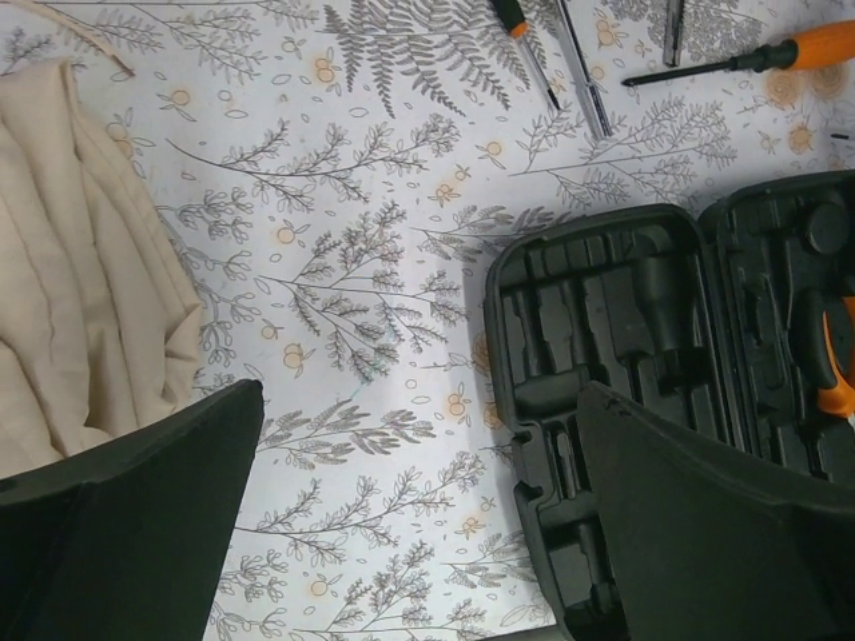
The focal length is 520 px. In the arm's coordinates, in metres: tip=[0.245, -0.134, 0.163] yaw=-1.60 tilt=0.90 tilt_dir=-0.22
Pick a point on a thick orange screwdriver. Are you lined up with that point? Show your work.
Thick orange screwdriver: at (826, 46)
Going straight down, the gripper lands at: (358, 358)
Offset right in the image ≈ 0.305 m
Offset up in the image ≈ 0.206 m
Image right, in the arm's axes = (cos(yaw), sin(yaw)) = (cos(-1.60), sin(-1.60)) = (-0.029, -1.000)
Image up, in the arm's axes = (-sin(yaw), cos(yaw)) = (1.000, -0.029)
Move = offset right * image right + offset up * image up = 0.305 * (-0.029, -1.000) + 0.206 * (1.000, -0.029) = (0.197, -0.311) m
Target = tip + move = (0.245, -0.134) + (0.197, -0.311) = (0.442, -0.445) m
Distance to move = sqrt(0.197^2 + (-0.311)^2) = 0.368 m
Lined up (within 0.02 m)? 0.368 >= 0.02, so no
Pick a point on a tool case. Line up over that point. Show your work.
Tool case: at (669, 307)
Going straight down, the gripper lands at: (358, 358)
Offset right in the image ≈ 0.193 m
Offset up in the image ≈ 0.032 m
Image right, in the arm's axes = (cos(yaw), sin(yaw)) = (cos(-1.60), sin(-1.60)) = (-0.029, -1.000)
Image up, in the arm's axes = (-sin(yaw), cos(yaw)) = (1.000, -0.029)
Move = offset right * image right + offset up * image up = 0.193 * (-0.029, -1.000) + 0.032 * (1.000, -0.029) = (0.026, -0.194) m
Target = tip + move = (0.245, -0.134) + (0.026, -0.194) = (0.271, -0.328) m
Distance to move = sqrt(0.026^2 + (-0.194)^2) = 0.196 m
Lined up to begin with (within 0.02 m)? 0.196 >= 0.02, so no
